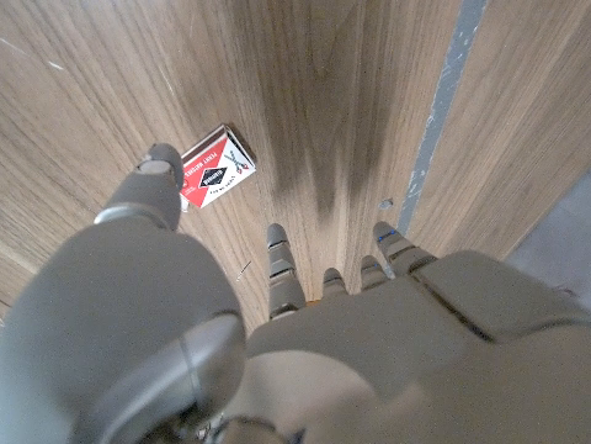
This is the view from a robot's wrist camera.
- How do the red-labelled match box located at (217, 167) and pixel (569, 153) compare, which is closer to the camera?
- Closer: the red-labelled match box located at (217, 167)
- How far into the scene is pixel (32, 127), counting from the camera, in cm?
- I'd estimate 15.3 centimeters.
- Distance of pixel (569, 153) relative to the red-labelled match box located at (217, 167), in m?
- 0.393 meters
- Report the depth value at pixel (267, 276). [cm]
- The depth is 33.1 centimeters.
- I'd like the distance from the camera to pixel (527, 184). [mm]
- Depth: 345 millimeters.
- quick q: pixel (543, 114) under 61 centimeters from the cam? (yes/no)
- yes
